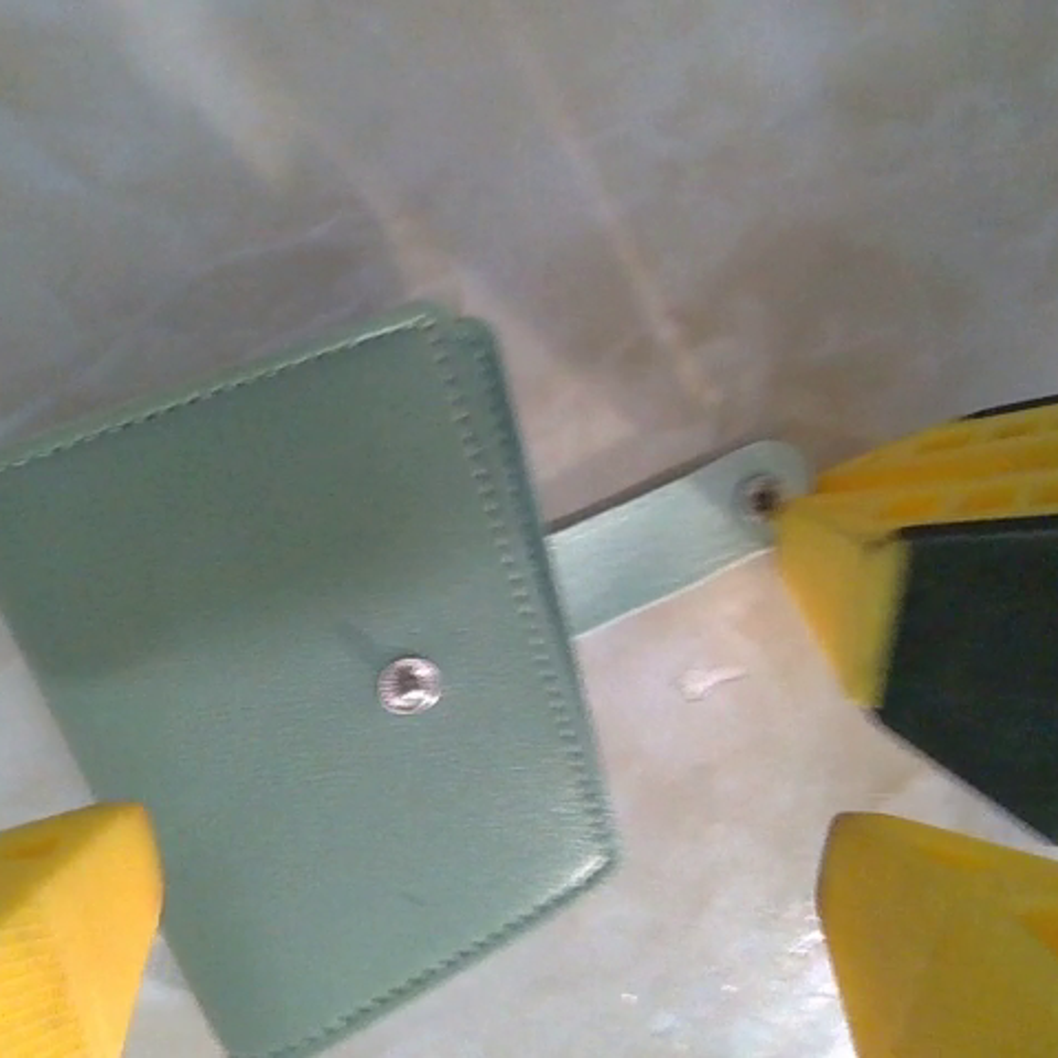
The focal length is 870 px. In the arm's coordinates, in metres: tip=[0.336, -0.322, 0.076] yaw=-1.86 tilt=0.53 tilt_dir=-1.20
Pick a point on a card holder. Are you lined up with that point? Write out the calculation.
Card holder: at (276, 662)
Going straight down, the gripper lands at: (377, 732)
Offset right in the image ≈ -0.014 m
Offset up in the image ≈ 0.012 m
Image right, in the arm's axes = (cos(yaw), sin(yaw)) = (cos(-1.86), sin(-1.86)) = (-0.285, -0.958)
Image up, in the arm's axes = (-sin(yaw), cos(yaw)) = (0.958, -0.285)
Move = offset right · image right + offset up · image up = -0.014 · (-0.285, -0.958) + 0.012 · (0.958, -0.285) = (0.015, 0.010) m
Target = tip + move = (0.336, -0.322) + (0.015, 0.010) = (0.351, -0.312) m
Distance to move = √(0.015² + 0.010²) = 0.018 m
Lined up (within 0.02 m)? 0.018 < 0.02, so yes
